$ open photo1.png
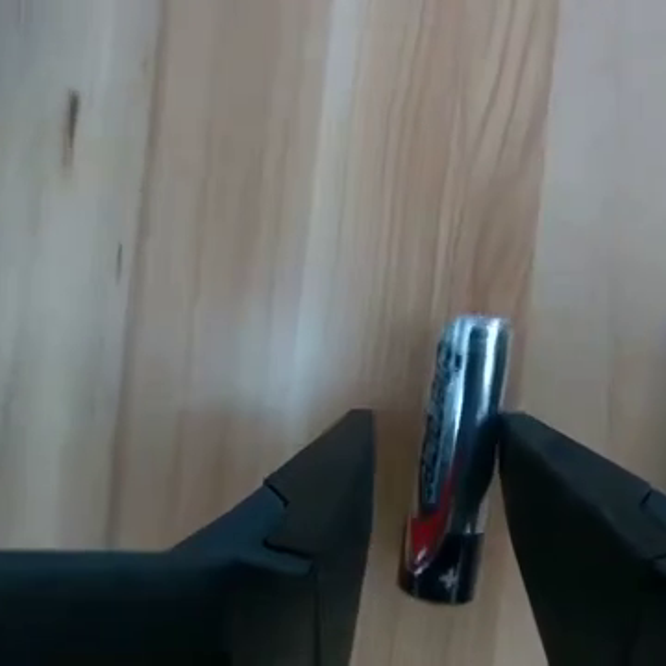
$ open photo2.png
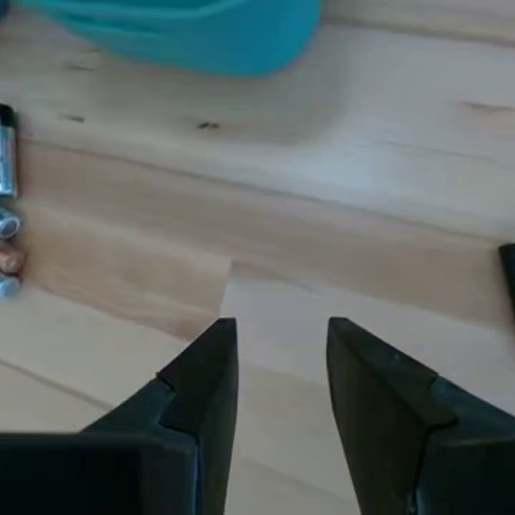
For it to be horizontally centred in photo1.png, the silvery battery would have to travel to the left.
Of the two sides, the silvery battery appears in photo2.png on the left.
